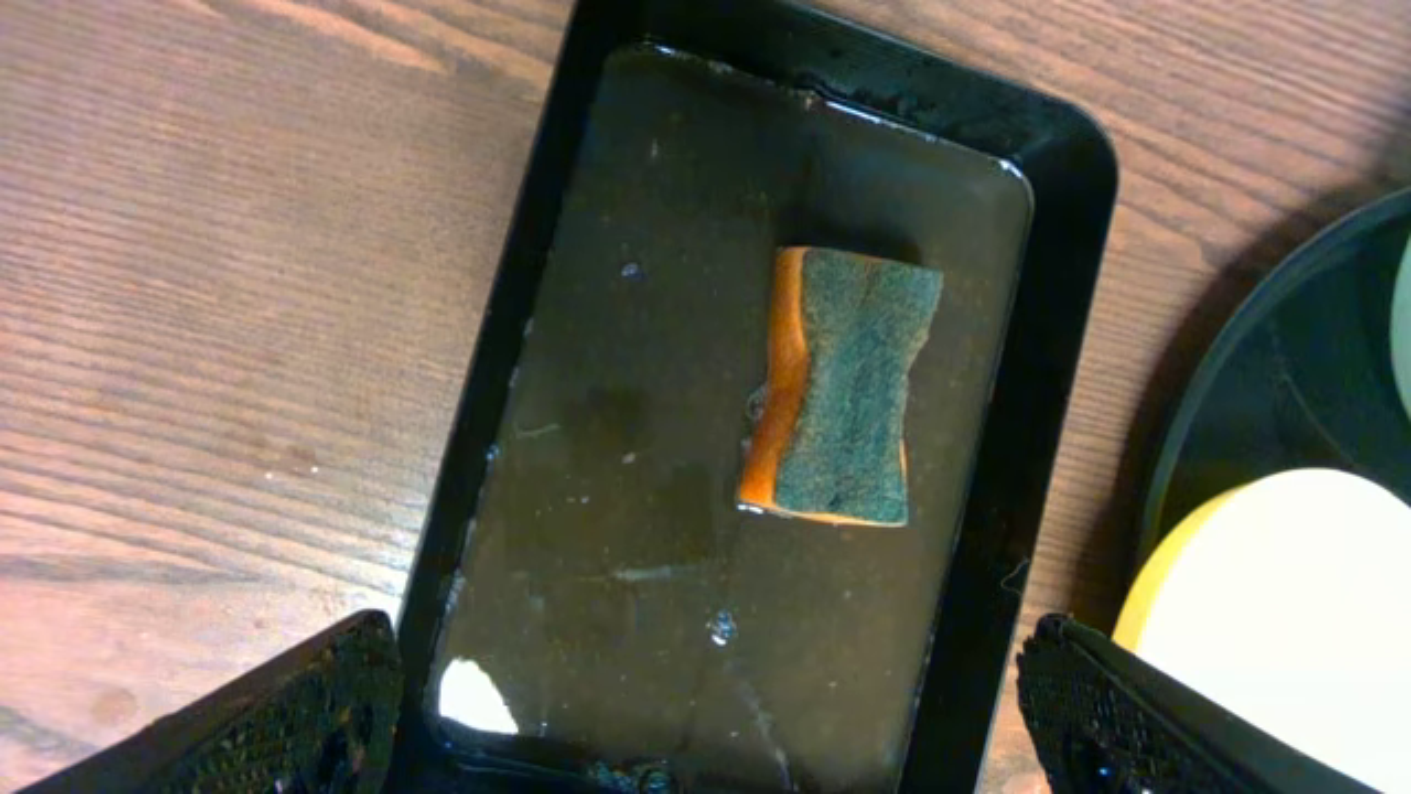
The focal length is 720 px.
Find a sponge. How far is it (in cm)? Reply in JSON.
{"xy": [841, 387], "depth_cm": 23.2}
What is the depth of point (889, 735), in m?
0.264
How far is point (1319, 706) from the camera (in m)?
0.283
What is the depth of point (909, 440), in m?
0.266
